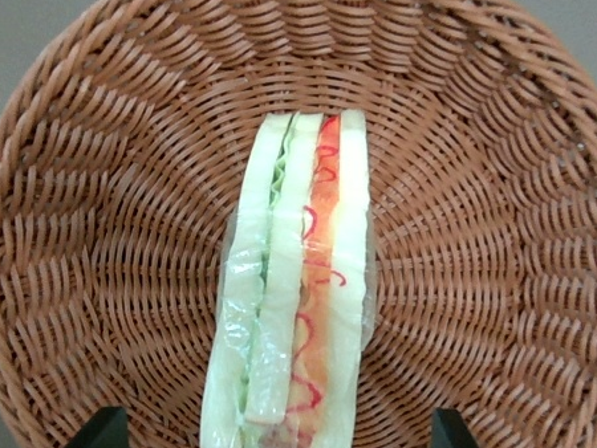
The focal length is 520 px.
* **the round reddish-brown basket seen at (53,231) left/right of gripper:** Left
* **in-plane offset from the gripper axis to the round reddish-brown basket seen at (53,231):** Left by 11 centimeters and up by 5 centimeters
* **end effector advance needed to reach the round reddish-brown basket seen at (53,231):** 9 centimeters
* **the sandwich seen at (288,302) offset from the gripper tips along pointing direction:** 1 centimeter
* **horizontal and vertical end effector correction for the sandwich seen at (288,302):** Right by 0 centimeters and up by 3 centimeters
